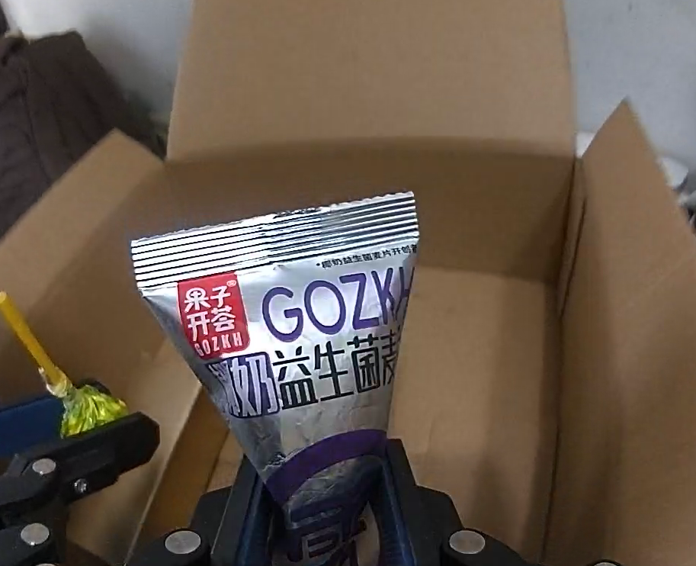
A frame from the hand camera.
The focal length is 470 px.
1. Tell me the distance between the camera and the point at (219, 282).
~8.0 centimetres
2. depth of the point at (53, 529)
~8.2 centimetres
3. Estimate the camera's range to the point at (218, 300).
~8.0 centimetres
4. Are the camera and the point at (642, 372) less than 6.8 centimetres apart?
No
